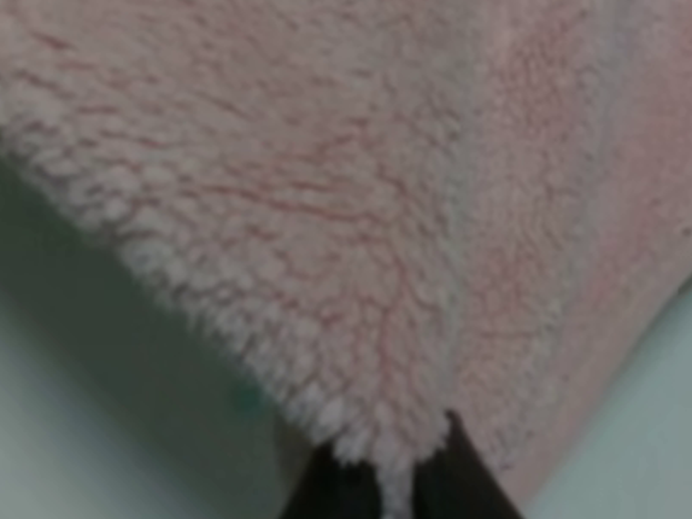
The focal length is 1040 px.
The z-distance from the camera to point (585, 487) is 249 mm.
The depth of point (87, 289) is 227 mm.
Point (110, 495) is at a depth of 229 mm.
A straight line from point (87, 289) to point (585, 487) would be 124 mm long.
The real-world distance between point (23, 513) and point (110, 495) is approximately 19 mm.
